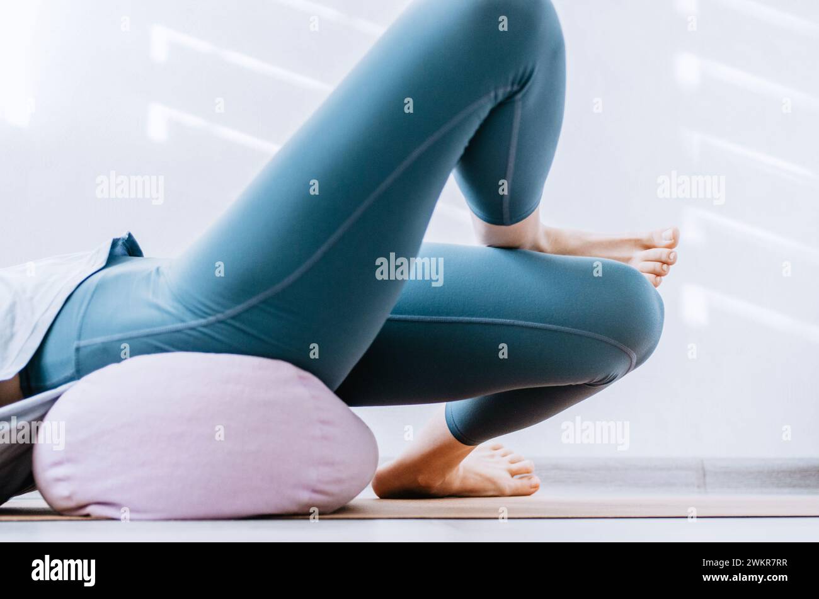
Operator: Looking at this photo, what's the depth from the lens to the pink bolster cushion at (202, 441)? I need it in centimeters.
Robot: 140.2 centimeters from the camera.
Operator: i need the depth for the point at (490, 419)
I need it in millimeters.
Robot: Roughly 1791 millimeters from the viewpoint.
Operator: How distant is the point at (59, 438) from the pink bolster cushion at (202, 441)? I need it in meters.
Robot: Around 0.183 meters.
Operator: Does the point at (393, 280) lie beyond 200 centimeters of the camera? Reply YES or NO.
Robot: NO
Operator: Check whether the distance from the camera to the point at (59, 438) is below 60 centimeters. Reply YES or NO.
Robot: NO
